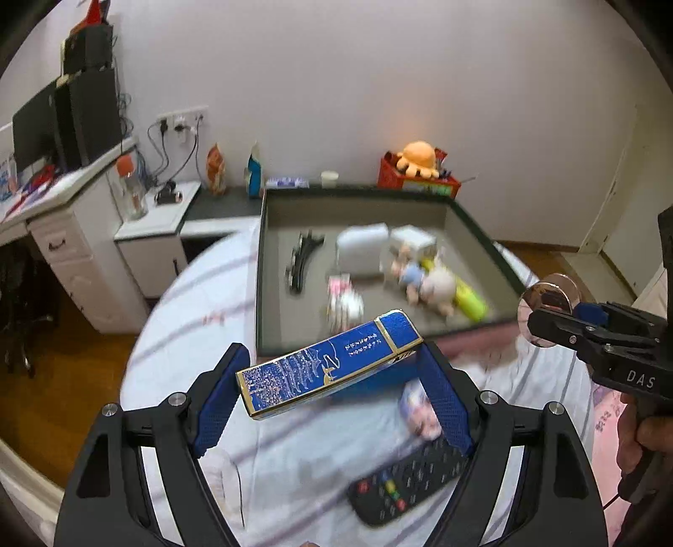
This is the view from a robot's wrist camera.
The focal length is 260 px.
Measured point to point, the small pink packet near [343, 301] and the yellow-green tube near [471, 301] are 15.9 cm apart.
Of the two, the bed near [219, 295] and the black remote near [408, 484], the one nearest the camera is the black remote.
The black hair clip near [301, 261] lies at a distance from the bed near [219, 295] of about 9.9 cm.
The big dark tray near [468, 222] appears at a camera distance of 33.1 cm.
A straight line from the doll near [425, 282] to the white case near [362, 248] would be 7.5 cm long.
